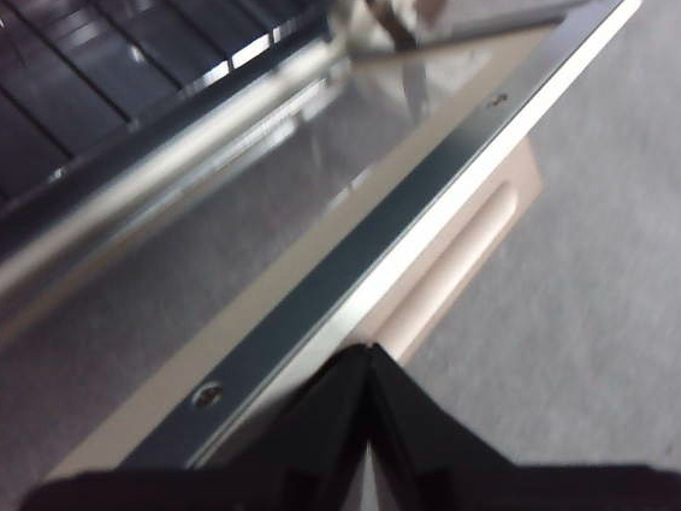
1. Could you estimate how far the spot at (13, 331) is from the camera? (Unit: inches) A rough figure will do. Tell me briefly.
The camera is separated from the spot at (13, 331) by 10 in.
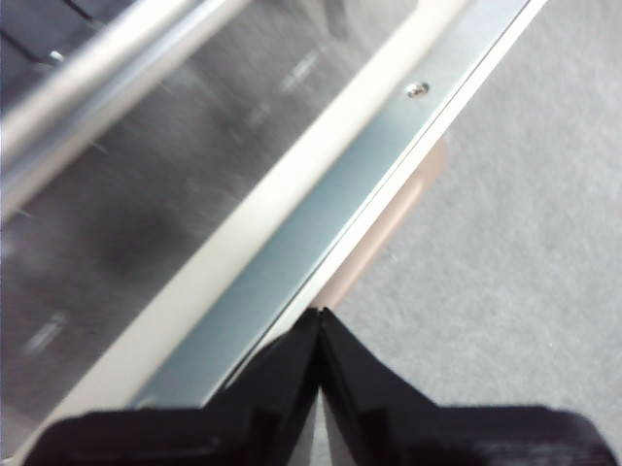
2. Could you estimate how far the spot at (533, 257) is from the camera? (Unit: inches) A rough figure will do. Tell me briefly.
The camera is separated from the spot at (533, 257) by 11 in.
